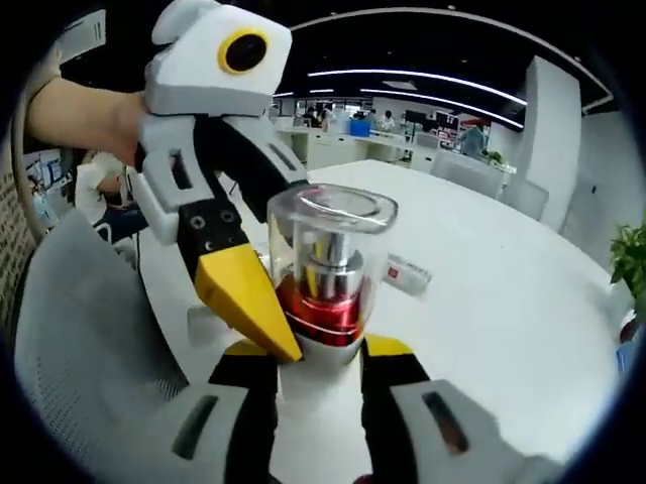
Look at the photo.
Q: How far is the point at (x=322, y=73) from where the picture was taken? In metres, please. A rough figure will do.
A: 3.99
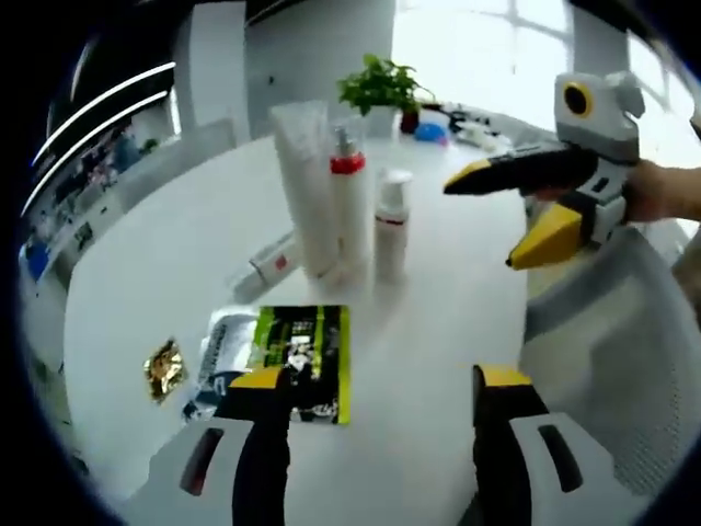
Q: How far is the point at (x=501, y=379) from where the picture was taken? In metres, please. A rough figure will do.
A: 0.09
